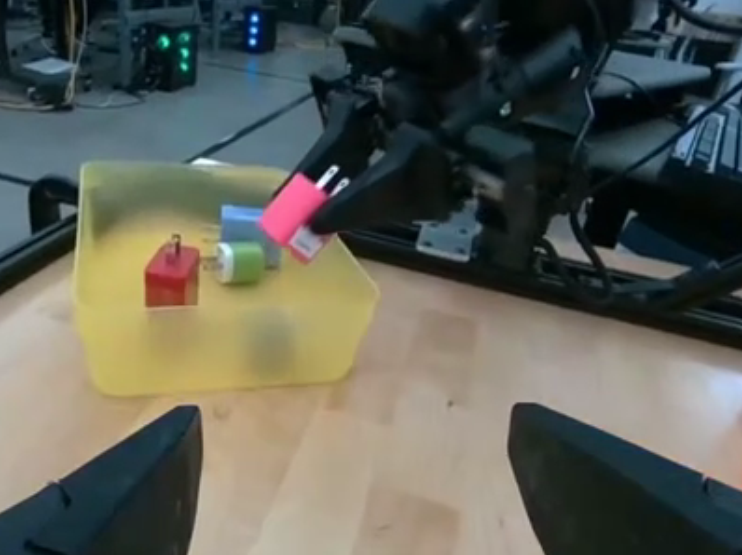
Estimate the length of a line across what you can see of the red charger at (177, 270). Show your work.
Physical size ≈ 3.5 cm
Opposite edges: (146, 270), (198, 270)
Size in the image = 198 - 146 = 52 px
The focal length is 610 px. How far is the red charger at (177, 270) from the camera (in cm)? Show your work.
Depth = focal length * physical size / size in the image = 610 * 3.5 / 52 = 41.1 cm
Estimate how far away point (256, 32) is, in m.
5.359
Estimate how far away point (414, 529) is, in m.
0.308
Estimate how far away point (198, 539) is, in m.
0.289
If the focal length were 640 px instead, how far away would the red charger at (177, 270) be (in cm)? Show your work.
Depth = focal length * physical size / size in the image = 640 * 3.5 / 52 = 43.1 cm
